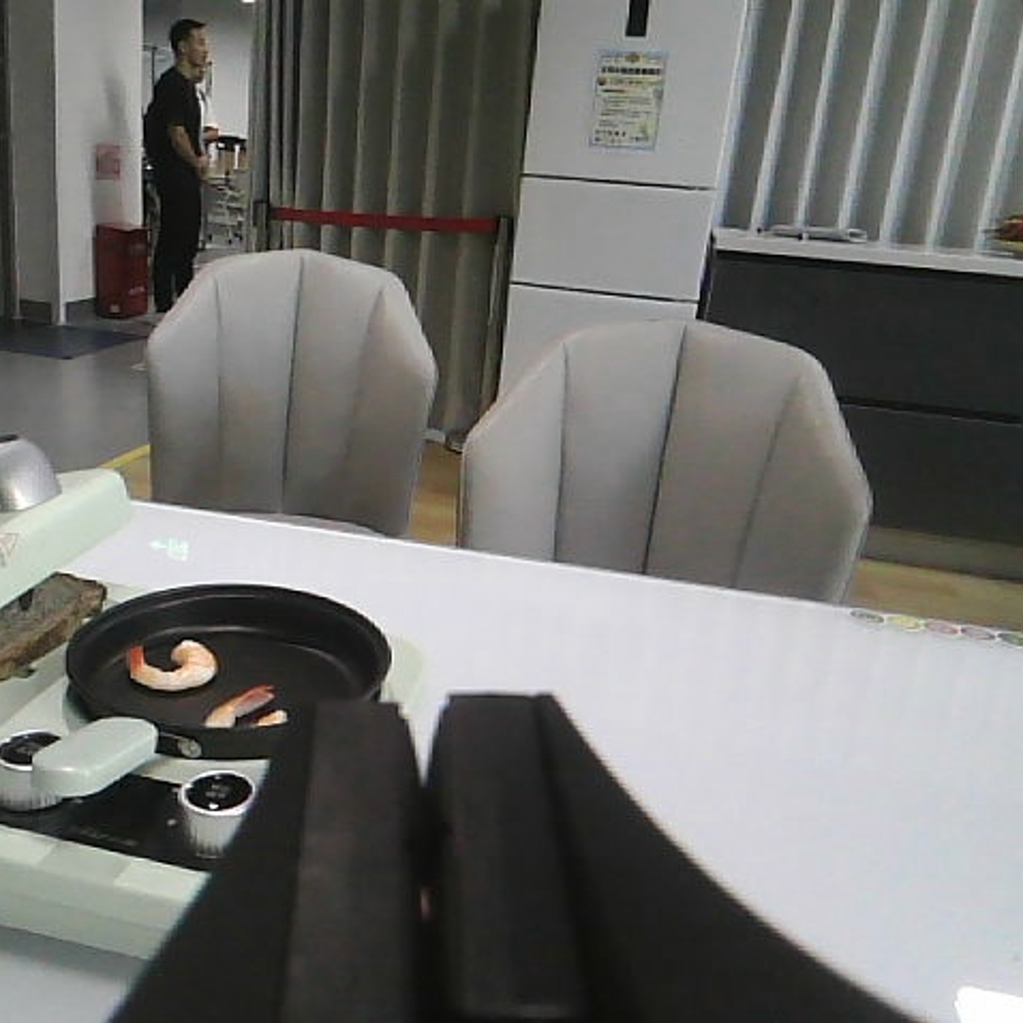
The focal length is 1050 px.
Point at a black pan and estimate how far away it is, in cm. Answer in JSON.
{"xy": [287, 640], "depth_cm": 60.8}
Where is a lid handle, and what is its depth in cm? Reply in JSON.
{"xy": [11, 465], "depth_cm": 53.8}
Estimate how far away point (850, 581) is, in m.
1.19
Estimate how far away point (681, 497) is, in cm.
134.0
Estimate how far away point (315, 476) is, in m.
1.89
